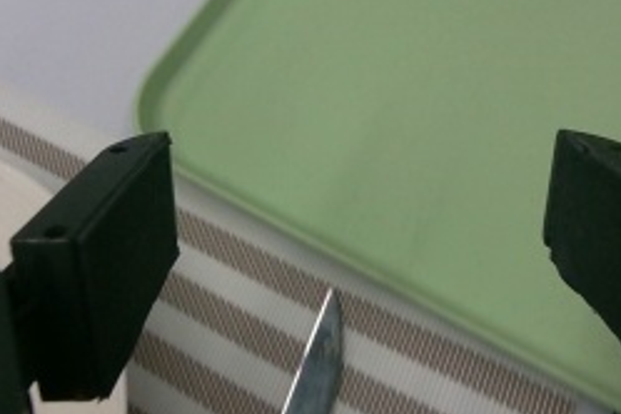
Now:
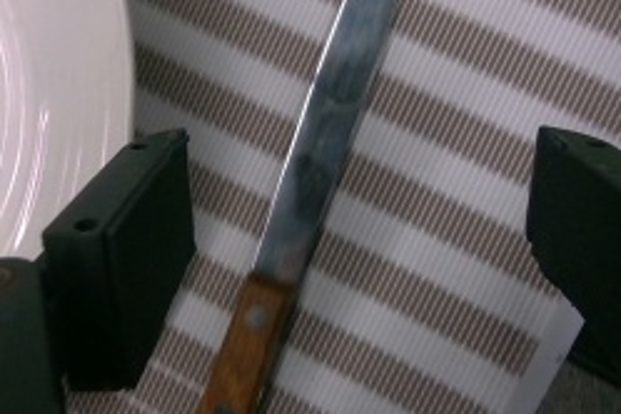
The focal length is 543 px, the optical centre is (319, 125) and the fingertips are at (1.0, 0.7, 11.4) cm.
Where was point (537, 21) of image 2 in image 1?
[451, 393]
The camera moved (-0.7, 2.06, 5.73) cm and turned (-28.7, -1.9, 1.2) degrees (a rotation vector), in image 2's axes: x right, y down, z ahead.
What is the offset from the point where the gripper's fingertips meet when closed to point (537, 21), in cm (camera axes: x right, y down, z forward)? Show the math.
Match in image 1: (451, 393)
Lens distortion: small
Corrected for the turn = (451, 393) rotated by (28.7, 1.9, -1.2) degrees = (458, 100)
Parallax in x = 458 - 537 = -79 px
Pixels from centre = 458 - 319 = 139 px
Depth = (focal length · move right - pixels from centre · move ahead) / parallax = (543 · (-0.7) - 139 · 5.73) / (-79) = (-380.1 - 796.47) / (-79) = -1176.57 / (-79) = 14.9 cm
Right of the camera = (x - centre x) · depth / focal length = (537 - 319) · 14.9 / 543 = 6.0 cm
Down from the camera = (y - centre y) · depth / focal length = (21 - 125) · 14.9 / 543 = -2.9 cm
Offset = (right, down, depth) - fingertips = (6.0, -2.9, 14.9) - (1.0, 0.7, 11.4) = (5.0, -3.6, 3.5) cm
Between the fingers? no
